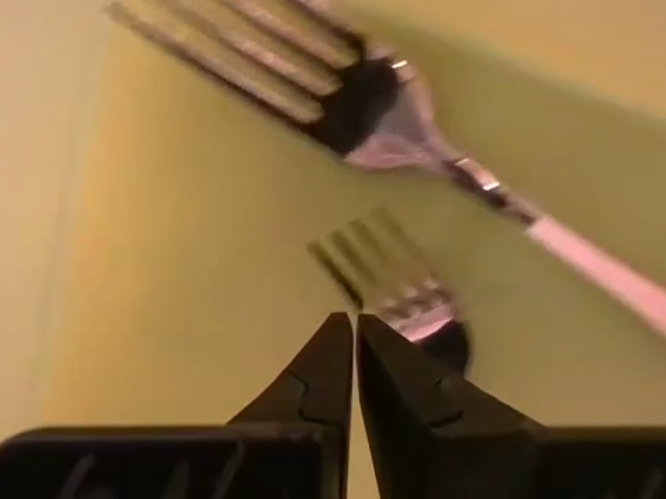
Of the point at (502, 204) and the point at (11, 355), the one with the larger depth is the point at (11, 355).
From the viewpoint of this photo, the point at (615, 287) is 10.7 cm away.
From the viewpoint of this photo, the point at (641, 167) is 9.8 cm away.
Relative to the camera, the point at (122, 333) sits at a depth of 12.3 cm.
